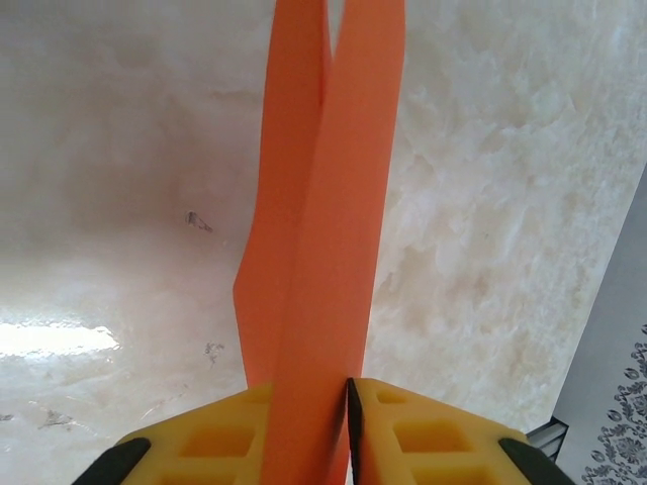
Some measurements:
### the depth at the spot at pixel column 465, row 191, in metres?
0.239 metres or so.

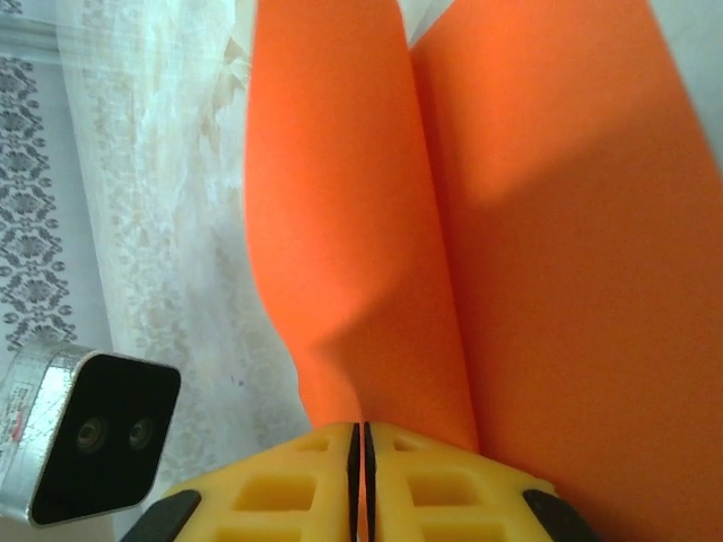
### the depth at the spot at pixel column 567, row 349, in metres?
0.063 metres or so.

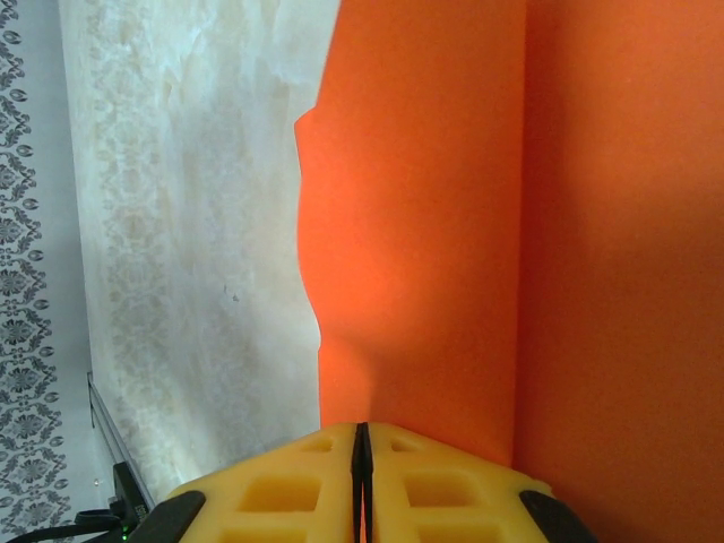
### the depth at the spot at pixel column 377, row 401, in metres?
0.093 metres or so.

